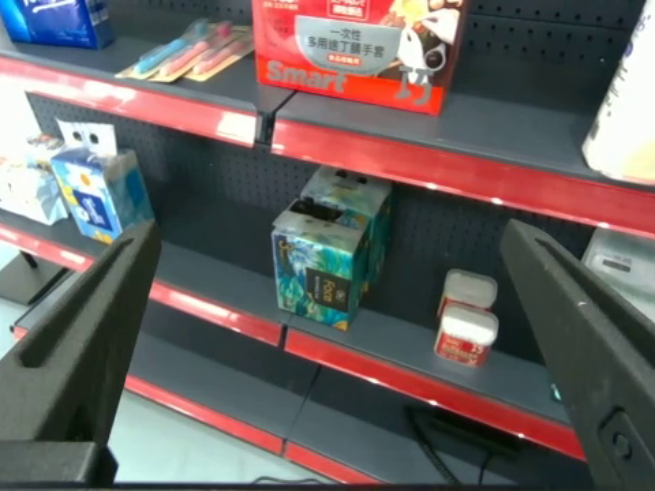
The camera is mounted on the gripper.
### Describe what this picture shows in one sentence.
A gripper's two dark jaws face dark store shelves with red edges, which hold boxes, small white-lidded containers and other packaged goods.

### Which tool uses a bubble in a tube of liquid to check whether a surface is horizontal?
A spirit level

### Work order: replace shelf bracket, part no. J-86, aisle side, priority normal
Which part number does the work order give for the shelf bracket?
J-86

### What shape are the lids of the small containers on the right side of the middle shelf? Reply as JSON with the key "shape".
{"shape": "round"}

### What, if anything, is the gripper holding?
Nothing

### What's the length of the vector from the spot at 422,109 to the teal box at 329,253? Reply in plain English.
About 23.6 cm.

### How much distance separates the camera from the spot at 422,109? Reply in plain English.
The camera is 51.9 cm from the spot at 422,109.

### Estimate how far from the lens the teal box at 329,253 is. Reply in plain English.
Roughly 65.3 cm from the viewpoint.

